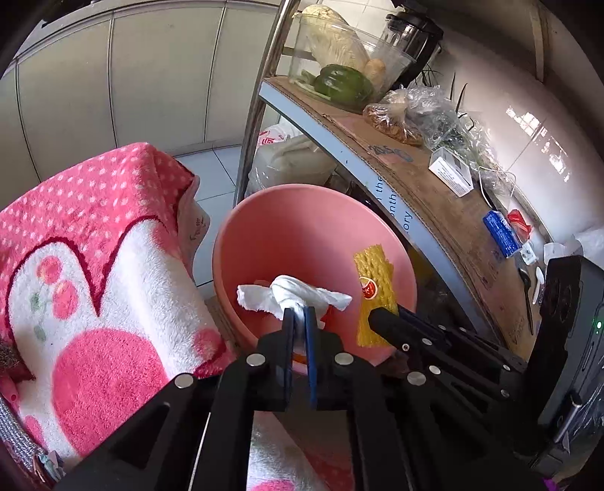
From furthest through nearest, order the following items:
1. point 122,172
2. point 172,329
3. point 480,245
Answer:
point 480,245 > point 122,172 > point 172,329

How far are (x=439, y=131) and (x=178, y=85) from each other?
0.86m

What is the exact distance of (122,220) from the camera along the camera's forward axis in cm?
14.3

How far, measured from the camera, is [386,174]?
26.1 cm

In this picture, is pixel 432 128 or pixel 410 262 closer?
pixel 410 262

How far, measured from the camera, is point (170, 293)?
0.420 ft

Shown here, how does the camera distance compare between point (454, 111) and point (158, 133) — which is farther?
point (158, 133)

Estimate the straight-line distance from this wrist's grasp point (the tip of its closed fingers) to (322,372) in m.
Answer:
0.06

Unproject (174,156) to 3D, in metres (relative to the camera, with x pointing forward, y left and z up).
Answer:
(0.861, 0.565, 0.451)

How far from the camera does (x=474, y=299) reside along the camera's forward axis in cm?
20.6

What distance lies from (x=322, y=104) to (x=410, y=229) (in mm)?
256

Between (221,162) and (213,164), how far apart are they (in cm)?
4.0

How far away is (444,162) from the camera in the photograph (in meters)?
0.27

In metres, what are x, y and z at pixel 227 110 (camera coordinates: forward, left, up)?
(0.829, 0.316, 0.633)

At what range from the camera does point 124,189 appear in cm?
15.5

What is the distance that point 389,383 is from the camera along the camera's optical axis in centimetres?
7.0

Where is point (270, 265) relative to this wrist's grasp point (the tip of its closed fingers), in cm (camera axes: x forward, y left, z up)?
(24.4, 4.9, 2.1)

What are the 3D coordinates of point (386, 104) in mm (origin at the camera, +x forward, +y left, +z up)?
(305, -142, 252)

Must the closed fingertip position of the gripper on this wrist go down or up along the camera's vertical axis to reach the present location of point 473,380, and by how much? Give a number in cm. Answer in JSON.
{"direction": "down", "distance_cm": 2.8}

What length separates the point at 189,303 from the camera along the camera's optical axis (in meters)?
0.13

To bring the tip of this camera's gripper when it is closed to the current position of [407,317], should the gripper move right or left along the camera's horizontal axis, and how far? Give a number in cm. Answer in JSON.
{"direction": "right", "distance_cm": 7.7}

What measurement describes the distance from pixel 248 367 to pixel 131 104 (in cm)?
96.0

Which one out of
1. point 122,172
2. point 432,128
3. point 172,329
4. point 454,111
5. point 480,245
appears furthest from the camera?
point 432,128

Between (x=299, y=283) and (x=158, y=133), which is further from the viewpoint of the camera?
(x=158, y=133)

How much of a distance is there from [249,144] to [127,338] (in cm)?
53.0

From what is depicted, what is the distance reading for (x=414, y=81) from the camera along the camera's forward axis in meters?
0.37

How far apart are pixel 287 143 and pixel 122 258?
0.45 meters
